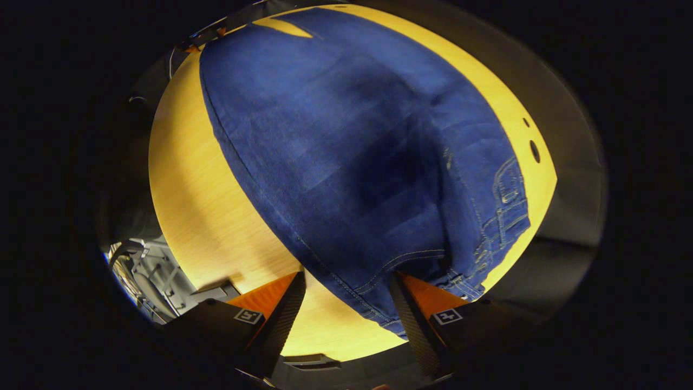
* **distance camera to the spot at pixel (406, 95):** 109 mm
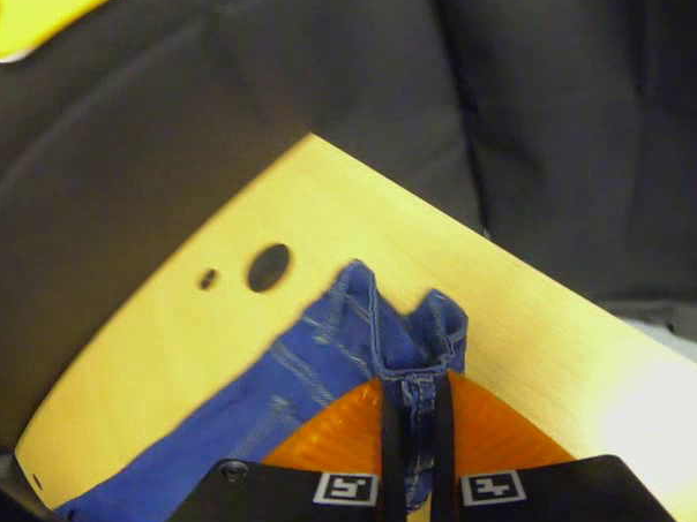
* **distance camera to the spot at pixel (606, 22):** 235 mm
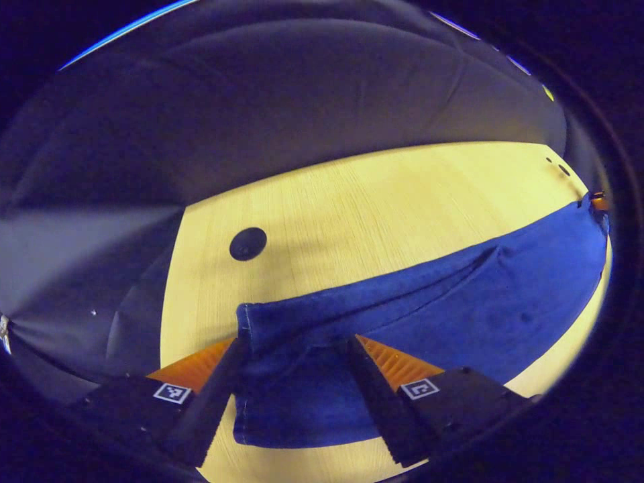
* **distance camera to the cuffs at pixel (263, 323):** 195 mm
